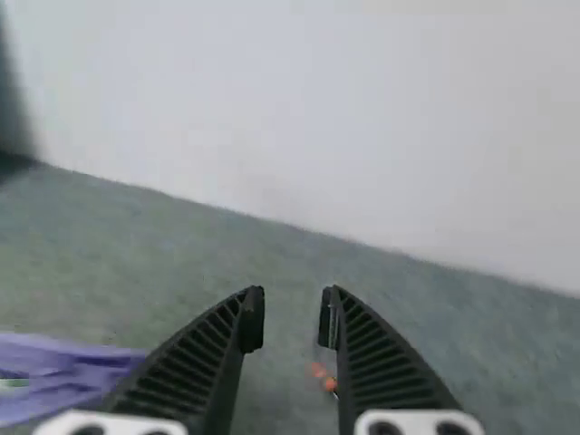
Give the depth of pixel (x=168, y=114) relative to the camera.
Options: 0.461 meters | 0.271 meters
0.461 meters
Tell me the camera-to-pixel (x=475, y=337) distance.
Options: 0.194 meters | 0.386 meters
0.386 meters
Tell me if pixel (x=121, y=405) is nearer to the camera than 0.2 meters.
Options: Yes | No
Yes
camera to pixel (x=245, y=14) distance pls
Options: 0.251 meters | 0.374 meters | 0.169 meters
0.374 meters
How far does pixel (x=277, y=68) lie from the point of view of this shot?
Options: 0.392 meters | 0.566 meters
0.392 meters
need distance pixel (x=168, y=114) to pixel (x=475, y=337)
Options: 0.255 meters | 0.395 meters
0.395 meters
